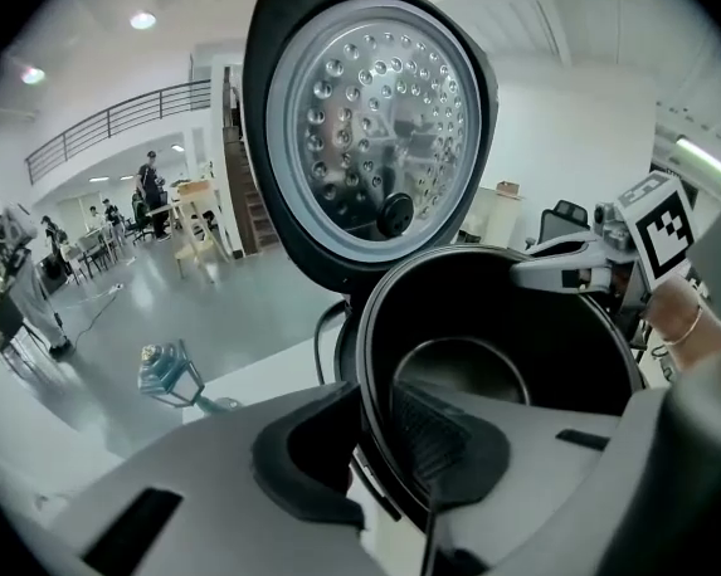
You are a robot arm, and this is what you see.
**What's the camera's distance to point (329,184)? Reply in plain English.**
12.6 cm, roughly.

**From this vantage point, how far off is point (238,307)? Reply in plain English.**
That's 129.5 cm.

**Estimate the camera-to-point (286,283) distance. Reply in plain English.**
It's roughly 153.3 cm from the lens.

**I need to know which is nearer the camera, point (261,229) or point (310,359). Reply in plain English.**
Point (310,359), by the look of it.

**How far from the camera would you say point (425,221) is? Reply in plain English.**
Roughly 21.1 cm from the viewpoint.

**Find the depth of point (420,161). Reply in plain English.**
That's 15.9 cm.

